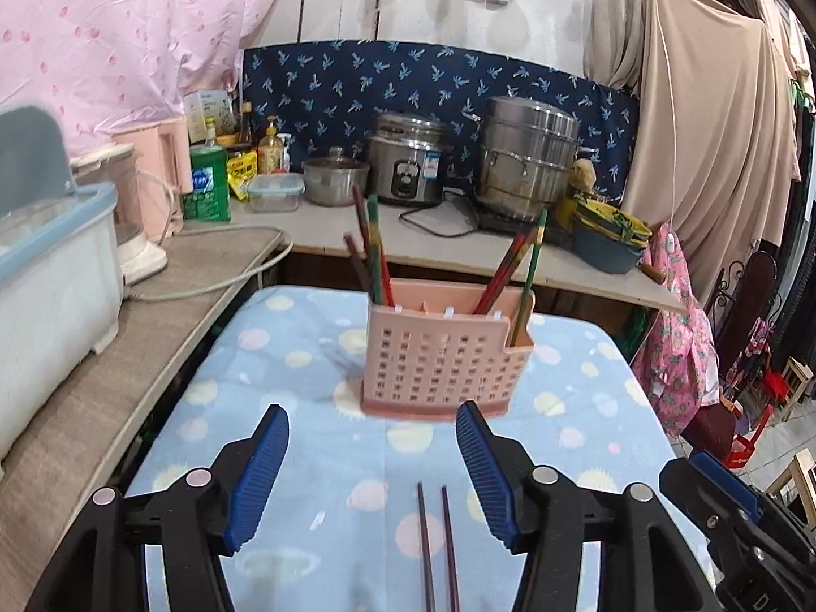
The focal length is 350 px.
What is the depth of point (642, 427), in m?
0.37
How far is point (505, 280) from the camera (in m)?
0.35
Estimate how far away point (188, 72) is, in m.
0.73
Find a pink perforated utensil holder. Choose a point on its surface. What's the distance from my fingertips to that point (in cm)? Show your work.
Where the fingertips would meet: at (369, 407), depth ≈ 13.1 cm
Pink perforated utensil holder: at (430, 361), depth ≈ 34.5 cm
Ahead = object depth - fingertip depth = 34.5 - 13.1 = 21.4 cm
Right of the fingertips ≈ 6.1 cm
Down from the fingertips ≈ 1.1 cm
Straight-line distance = sqrt(ahead^2 + right^2 + down^2) = sqrt(21.4^2 + 6.1^2 + 1.1^2) = 22.3 cm
